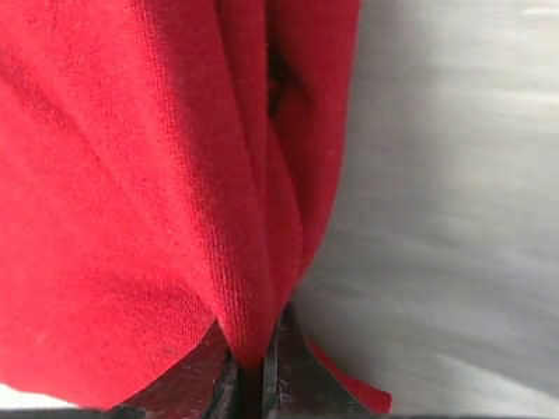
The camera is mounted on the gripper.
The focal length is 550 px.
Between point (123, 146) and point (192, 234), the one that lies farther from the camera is point (123, 146).
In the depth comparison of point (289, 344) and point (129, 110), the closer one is point (289, 344).
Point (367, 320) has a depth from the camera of 14 centimeters.
